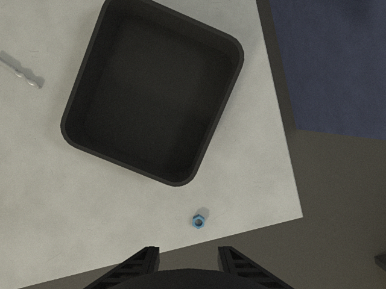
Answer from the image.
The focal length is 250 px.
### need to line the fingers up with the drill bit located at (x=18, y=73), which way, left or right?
left

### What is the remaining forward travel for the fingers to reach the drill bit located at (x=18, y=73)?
about 217 millimeters

